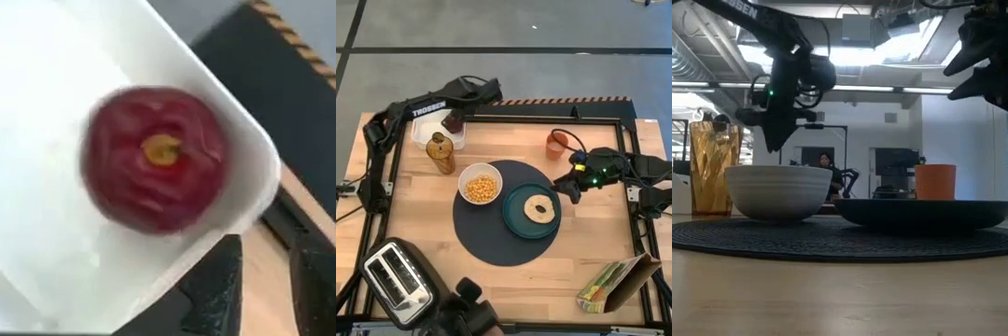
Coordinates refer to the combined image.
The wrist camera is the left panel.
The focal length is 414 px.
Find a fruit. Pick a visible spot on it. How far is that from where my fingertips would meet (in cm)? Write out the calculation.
Where the fingertips would meet: at (263, 249), depth: about 11.0 cm
Fruit: at (154, 159), depth: about 17.0 cm
Forward = object depth - fingertip depth = 17.0 - 11.0 = 6.0 cm
Right of the fingertips: about -3.9 cm
Down from the fingertips: about -2.6 cm
Distance = sqrt(forward^2 + right^2 + down^2) = sqrt(6.0^2 + (-3.9)^2 + (-2.6)^2) = 7.6 cm
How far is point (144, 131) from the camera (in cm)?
17.0
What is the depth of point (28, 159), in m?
0.233
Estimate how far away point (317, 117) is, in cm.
113.4
